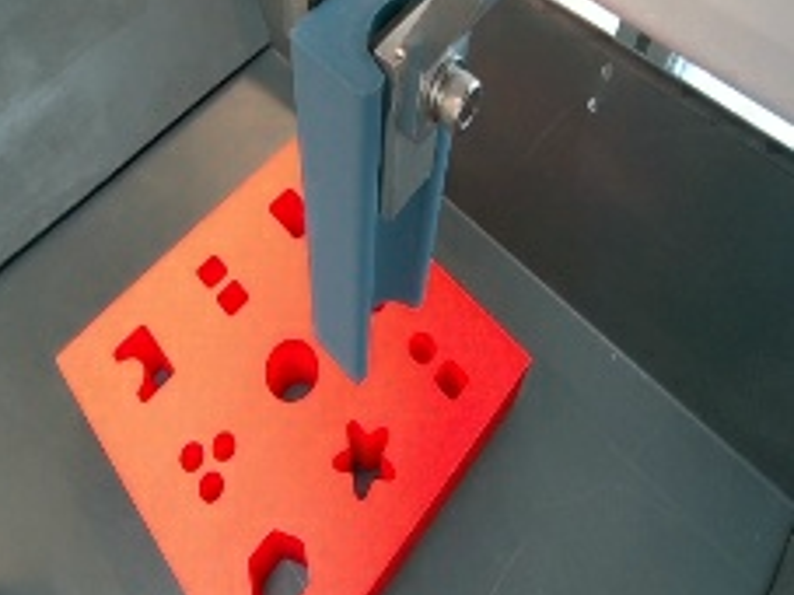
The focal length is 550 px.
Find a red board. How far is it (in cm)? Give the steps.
Position in the image: (246, 449)
Endpoints: (139, 281), (406, 548)
Apparent size = √((406 − 139)² + (548 − 281)²) = 378 px
Real size ≈ 23.0 cm
Depth = focal length × real size ÷ apparent size = 550 × 23.0 ÷ 378 = 33.5 cm
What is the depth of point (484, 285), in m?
0.44
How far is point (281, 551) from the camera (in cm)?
33.2
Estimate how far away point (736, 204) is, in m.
0.30
